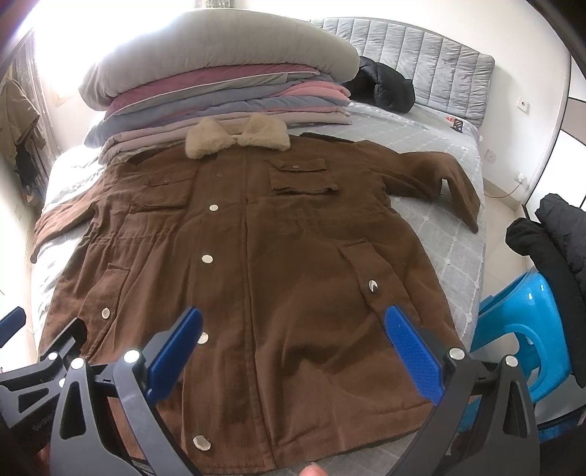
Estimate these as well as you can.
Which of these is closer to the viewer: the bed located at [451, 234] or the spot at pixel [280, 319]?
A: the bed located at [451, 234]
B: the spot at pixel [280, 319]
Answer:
B
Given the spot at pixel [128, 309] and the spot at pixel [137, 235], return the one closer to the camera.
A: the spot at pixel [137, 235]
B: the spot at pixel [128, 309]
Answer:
B
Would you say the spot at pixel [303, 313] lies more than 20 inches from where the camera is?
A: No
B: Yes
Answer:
A
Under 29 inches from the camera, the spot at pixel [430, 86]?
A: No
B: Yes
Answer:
A
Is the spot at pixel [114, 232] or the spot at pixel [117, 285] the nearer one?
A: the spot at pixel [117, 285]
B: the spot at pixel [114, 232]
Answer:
A
